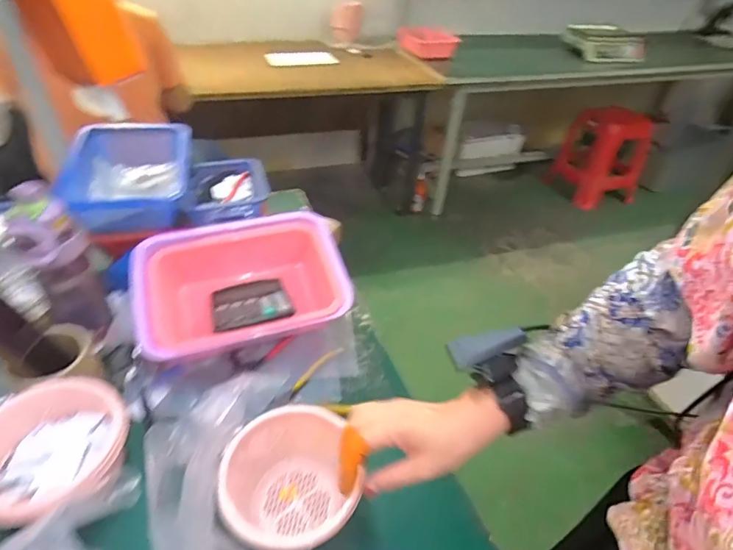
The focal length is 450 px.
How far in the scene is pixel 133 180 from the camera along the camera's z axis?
2.949 feet

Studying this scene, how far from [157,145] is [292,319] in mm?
541

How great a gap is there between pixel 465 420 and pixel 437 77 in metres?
2.228

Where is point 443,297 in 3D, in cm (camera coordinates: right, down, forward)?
(37.6, 11.0, 219.0)

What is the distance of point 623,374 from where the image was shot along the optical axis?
1.264 feet

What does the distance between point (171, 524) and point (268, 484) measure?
0.390ft

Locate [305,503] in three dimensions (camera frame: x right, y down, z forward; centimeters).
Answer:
(-7.2, 27.1, 53.2)

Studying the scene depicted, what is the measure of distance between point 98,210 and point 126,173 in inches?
7.67

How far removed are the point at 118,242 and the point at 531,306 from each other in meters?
1.943

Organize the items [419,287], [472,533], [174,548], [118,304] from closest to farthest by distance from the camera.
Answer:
1. [174,548]
2. [472,533]
3. [118,304]
4. [419,287]

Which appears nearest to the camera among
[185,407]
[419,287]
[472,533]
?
[472,533]

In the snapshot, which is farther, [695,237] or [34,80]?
[34,80]

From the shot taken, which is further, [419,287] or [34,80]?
[419,287]

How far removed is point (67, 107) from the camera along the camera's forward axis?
81.9cm

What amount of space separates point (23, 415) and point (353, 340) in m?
0.435

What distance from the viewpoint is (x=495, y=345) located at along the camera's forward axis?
1.322 ft

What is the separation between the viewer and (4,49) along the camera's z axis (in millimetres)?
692

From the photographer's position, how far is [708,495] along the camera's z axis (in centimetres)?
23.7

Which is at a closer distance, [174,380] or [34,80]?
[174,380]

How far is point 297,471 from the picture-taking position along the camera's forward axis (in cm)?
55.8

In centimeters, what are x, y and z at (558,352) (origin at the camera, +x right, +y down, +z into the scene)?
(16.8, 6.8, 39.1)

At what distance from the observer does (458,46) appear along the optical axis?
2.623 m

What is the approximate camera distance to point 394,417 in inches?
15.46
